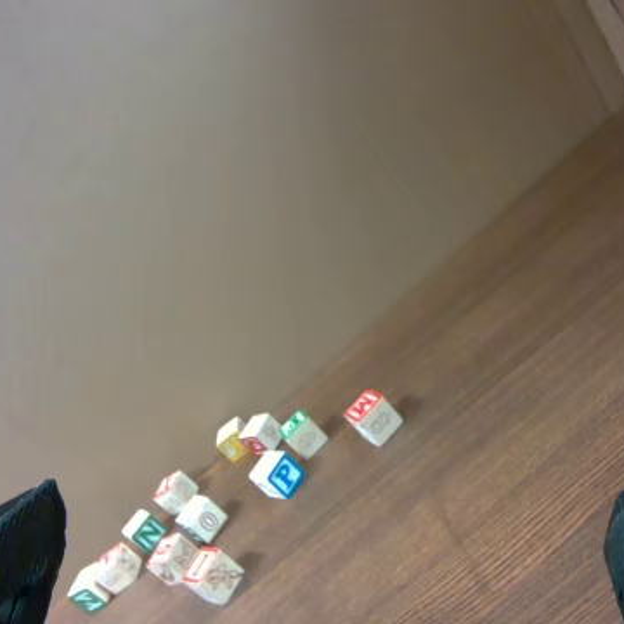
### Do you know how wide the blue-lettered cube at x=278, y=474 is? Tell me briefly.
The span of the blue-lettered cube at x=278, y=474 from edge to edge is 4.1 centimetres.

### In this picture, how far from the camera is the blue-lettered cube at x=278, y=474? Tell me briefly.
The estimated depth of the blue-lettered cube at x=278, y=474 from the camera is 48.9 centimetres.

